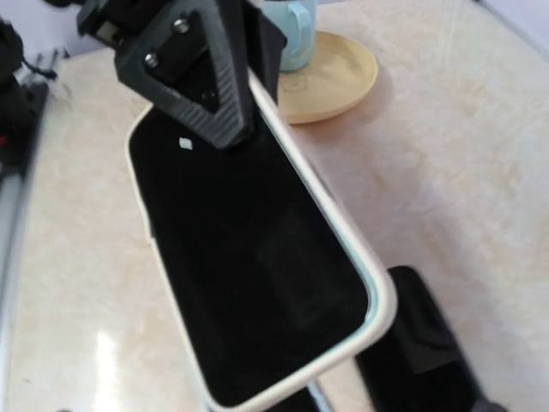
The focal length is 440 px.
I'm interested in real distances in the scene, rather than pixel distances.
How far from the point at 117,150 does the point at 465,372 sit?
0.41 metres

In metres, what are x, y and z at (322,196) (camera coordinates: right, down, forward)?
(0.016, -0.003, 0.133)

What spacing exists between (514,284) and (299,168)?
0.28m

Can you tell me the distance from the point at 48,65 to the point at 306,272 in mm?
688

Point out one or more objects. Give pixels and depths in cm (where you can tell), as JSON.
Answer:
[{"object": "yellow plate", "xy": [338, 81], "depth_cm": 53.1}, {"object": "pale blue cup", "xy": [287, 30]}]

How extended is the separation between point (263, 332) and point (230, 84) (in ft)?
0.30

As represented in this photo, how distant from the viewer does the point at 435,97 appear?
1.659ft

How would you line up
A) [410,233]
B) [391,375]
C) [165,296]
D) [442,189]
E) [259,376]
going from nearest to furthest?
[259,376], [391,375], [165,296], [410,233], [442,189]

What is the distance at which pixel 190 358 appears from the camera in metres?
0.15

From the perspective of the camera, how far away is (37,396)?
299 millimetres

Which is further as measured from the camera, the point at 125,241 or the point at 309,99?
the point at 309,99

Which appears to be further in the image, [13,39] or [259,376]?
[13,39]

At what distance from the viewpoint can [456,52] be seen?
0.57 meters

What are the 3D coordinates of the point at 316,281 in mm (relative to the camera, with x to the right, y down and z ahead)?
(13, 22, 128)

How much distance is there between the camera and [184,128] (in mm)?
187

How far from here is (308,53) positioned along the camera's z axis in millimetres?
533

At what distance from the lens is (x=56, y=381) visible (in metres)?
0.31

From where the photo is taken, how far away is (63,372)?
1.027 feet
